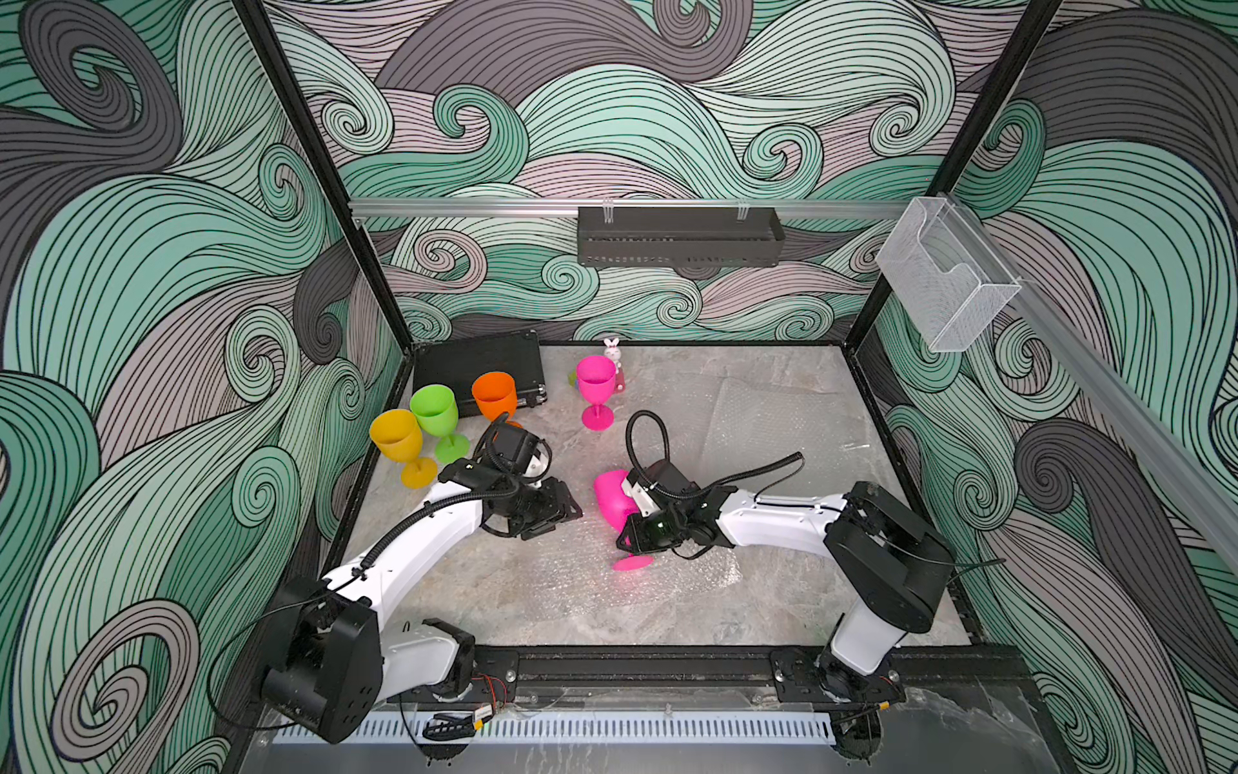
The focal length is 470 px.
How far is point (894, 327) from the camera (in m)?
1.110
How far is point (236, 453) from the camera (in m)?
0.713
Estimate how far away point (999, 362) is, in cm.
81.6
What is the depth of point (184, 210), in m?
0.629
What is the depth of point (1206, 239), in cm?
53.5
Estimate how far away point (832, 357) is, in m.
1.208
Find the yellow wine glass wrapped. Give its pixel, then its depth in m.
(396, 433), 0.861 m
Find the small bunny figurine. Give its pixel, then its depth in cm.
(611, 349), 112.0 cm
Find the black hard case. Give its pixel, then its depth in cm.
(447, 362), 126.2 cm
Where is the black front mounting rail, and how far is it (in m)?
(993, 667), 0.744 m
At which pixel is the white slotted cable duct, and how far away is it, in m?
(505, 729), 0.707 m
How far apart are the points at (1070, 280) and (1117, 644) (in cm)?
50.5
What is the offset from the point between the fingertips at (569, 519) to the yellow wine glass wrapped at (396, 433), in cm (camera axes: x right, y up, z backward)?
-32.1, 14.7, -4.1
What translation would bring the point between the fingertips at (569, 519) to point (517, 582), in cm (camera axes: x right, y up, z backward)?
-9.7, -12.2, -2.6
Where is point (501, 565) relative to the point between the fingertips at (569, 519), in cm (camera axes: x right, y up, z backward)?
-12.9, -10.0, -4.7
